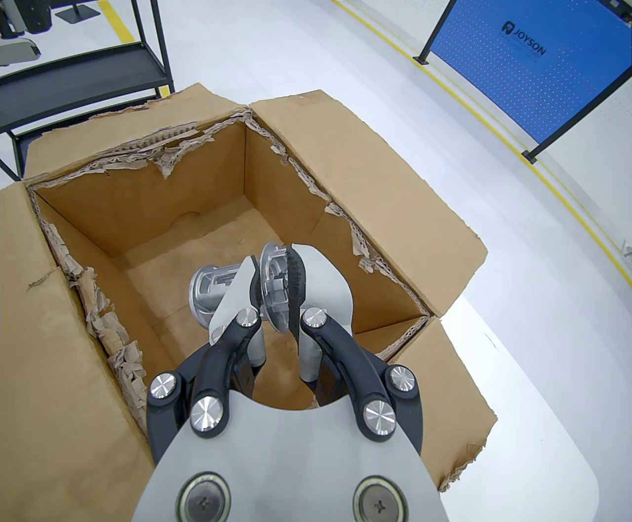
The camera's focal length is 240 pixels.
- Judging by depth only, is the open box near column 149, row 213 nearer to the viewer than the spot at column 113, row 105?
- yep
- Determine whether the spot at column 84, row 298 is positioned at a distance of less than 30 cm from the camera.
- yep
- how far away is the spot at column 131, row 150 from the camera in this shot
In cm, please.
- 22.8 cm
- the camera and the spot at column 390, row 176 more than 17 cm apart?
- yep
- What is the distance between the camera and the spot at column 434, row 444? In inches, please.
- 7.4 in
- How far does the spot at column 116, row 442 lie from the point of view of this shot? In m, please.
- 0.135 m
